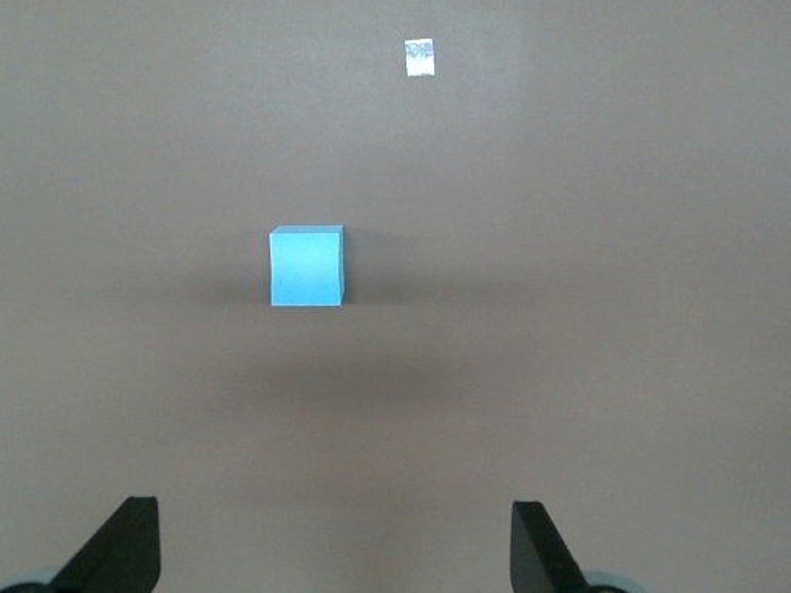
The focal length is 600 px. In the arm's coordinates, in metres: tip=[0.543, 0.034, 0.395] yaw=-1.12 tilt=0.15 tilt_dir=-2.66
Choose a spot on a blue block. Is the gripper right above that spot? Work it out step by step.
Blue block: at (306, 252)
Where the gripper would land: (362, 251)
Error right in the image ≈ -0.044 m
Error up in the image ≈ 0.011 m
Image right, in the arm's axes = (cos(yaw), sin(yaw)) = (cos(-1.12), sin(-1.12)) = (0.436, -0.900)
Image up, in the arm's axes = (-sin(yaw), cos(yaw)) = (0.900, 0.436)
Move = error right × image right + error up × image up = -0.044 × (0.436, -0.900) + 0.011 × (0.900, 0.436) = (-0.009, 0.044) m
New position = tip + move = (0.543, 0.034) + (-0.009, 0.044) = (0.534, 0.078) m
Length of the move = √((-0.009)² + 0.044²) = 0.045 m
Lined up (within 0.02 m)? 0.045 ≥ 0.02, so no
